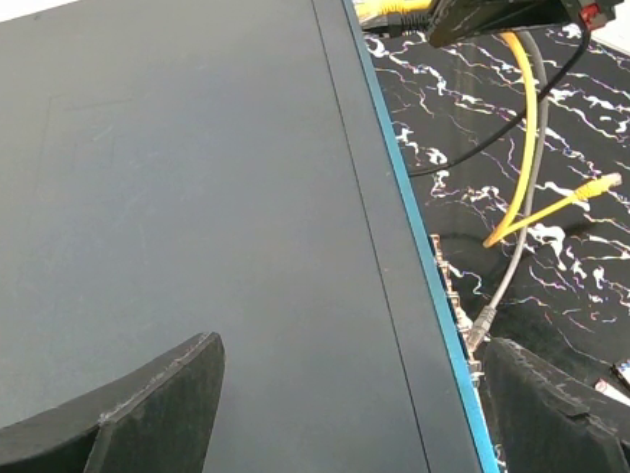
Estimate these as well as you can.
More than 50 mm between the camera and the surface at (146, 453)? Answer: Yes
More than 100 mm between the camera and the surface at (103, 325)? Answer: Yes
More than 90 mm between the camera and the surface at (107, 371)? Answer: Yes
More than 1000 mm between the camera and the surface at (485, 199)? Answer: No
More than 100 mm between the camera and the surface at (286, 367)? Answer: Yes
